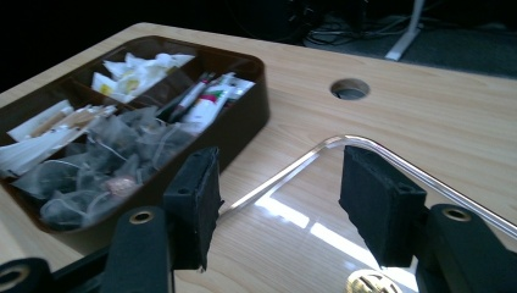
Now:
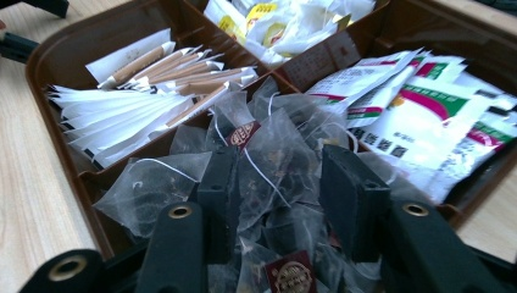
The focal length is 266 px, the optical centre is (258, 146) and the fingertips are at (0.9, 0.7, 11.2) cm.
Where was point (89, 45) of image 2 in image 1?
[10, 122]
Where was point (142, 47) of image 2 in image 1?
[49, 115]
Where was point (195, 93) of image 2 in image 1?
[78, 126]
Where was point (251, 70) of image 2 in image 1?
[113, 107]
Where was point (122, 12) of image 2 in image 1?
[31, 98]
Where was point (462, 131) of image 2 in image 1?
[221, 104]
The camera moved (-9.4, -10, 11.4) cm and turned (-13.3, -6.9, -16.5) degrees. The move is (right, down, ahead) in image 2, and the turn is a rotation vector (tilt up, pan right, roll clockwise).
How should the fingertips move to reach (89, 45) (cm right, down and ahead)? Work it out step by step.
Match in image 1: (10, 122)
Lens distortion: small
Without the rotation = (10, 122) rotated by (13.3, 6.9, 16.5) degrees = (73, -2)
Disparity in y = -2 - 45 = -47 px
Pixels from centre = -2 - 146 = -148 px
Depth = (focal length × move down - pixels from centre × move ahead) / disparity = (266 × (-10) - (-148) × 11.4) / (-47) = (-2660 - (-1687.2)) / (-47) = -972.8 / (-47) = 20.7 cm
Right of the camera = (x - centre x) × depth / focal length = (89 - 258) × 20.7 / 266 = -13.2 cm
Down from the camera = (y - centre y) × depth / focal length = (45 - 146) × 20.7 / 266 = -7.9 cm
From the fingertips = (right, down, depth) - fingertips = (-13.2, -7.9, 20.7) - (0.9, 0.7, 11.2) = (-14.1, -8.6, 9.5) cm
If I closed now, would that point be between the fingertips? no
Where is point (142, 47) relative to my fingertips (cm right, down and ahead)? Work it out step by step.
Match in image 1: (49, 115)
Lens distortion: small
Without the rotation = (49, 115) rotated by (13.3, 6.9, 16.5) degrees = (108, 0)
Disparity in y = 0 - 47 = -47 px
Pixels from centre = 0 - 146 = -146 px
Depth = (focal length × move down - pixels from centre × move ahead) / disparity = (266 × (-10) - (-146) × 11.4) / (-47) = (-2660 - (-1664.4)) / (-47) = -995.6 / (-47) = 21.2 cm
Right of the camera = (x - centre x) × depth / focal length = (142 - 258) × 21.2 / 266 = -9.2 cm
Down from the camera = (y - centre y) × depth / focal length = (47 - 146) × 21.2 / 266 = -7.9 cm
From the fingertips = (right, down, depth) - fingertips = (-9.2, -7.9, 21.2) - (0.9, 0.7, 11.2) = (-10.1, -8.6, 10.0) cm
If I closed now, would that point be between the fingertips? no
